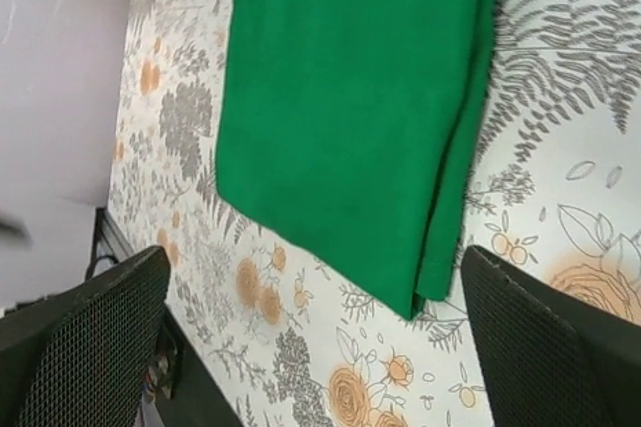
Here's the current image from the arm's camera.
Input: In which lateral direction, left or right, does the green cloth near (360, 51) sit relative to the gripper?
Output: right
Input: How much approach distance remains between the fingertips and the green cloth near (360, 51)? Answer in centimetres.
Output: 16.2
